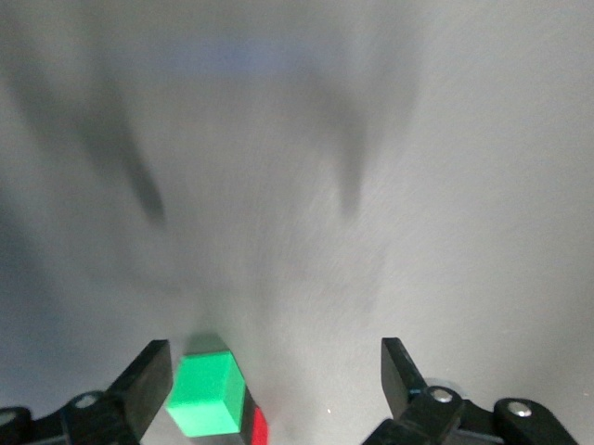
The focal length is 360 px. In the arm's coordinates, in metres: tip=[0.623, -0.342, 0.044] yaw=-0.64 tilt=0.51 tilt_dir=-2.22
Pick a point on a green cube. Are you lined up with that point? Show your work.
Green cube: pixel (205, 405)
Going straight down, the gripper lands at: (282, 281)
Error right in the image ≈ -0.047 m
Error up in the image ≈ -0.061 m
Image right, in the arm's axes = (cos(yaw), sin(yaw)) = (cos(-0.64), sin(-0.64)) = (0.802, -0.597)
Image up, in the arm's axes = (-sin(yaw), cos(yaw)) = (0.597, 0.802)
Move = error right × image right + error up × image up = -0.047 × (0.802, -0.597) + (-0.061) × (0.597, 0.802) = (-0.074, -0.021) m
Goal = tip + move = (0.623, -0.342) + (-0.074, -0.021) = (0.549, -0.363) m
Length of the move = √((-0.074)² + (-0.021)²) = 0.077 m
Lined up (within 0.02 m)? 0.077 ≥ 0.02, so no
